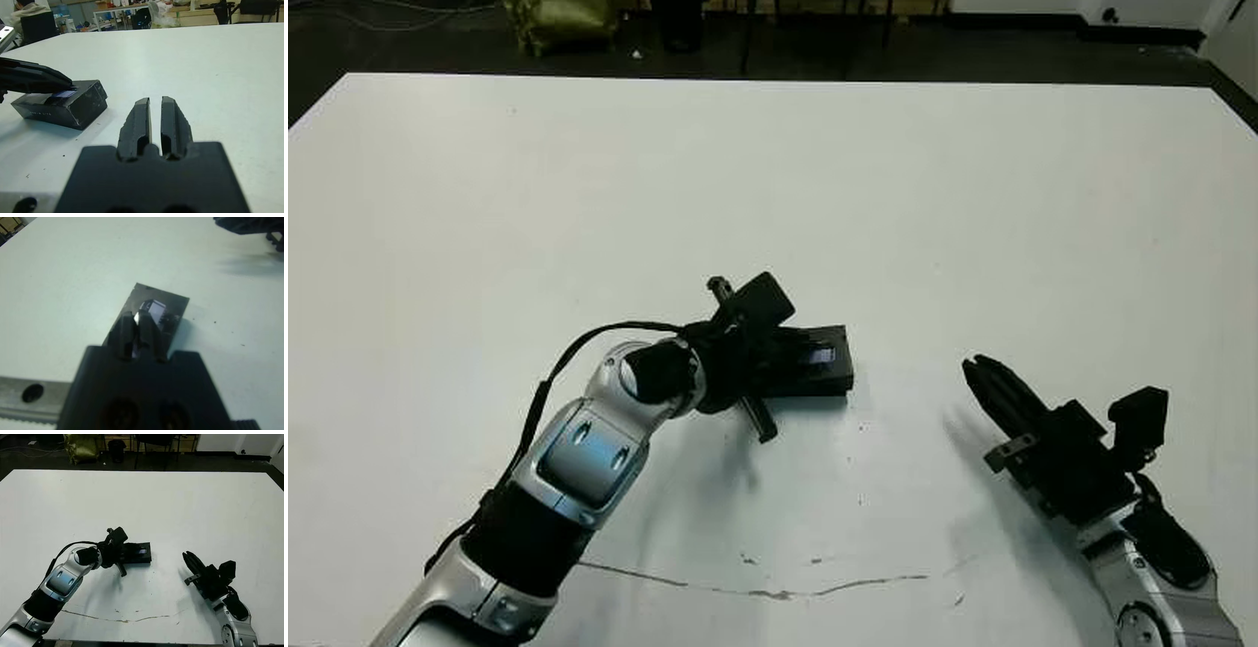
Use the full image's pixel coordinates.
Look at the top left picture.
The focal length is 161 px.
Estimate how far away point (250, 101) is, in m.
0.187
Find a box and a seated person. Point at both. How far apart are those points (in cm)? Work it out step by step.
Box: at (66, 105), depth ≈ 16.6 cm
Seated person: at (28, 9), depth ≈ 179.6 cm
Difference in the image plane ≈ 176.3 cm
Depth difference = 179.6 - 16.6 = 163.0 cm
Distance = sqrt(difference in the image plane^2 + depth difference^2) = sqrt(176.3^2 + 163.0^2) = 240.1 cm
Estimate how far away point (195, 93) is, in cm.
21.6
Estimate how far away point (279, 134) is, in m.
0.143
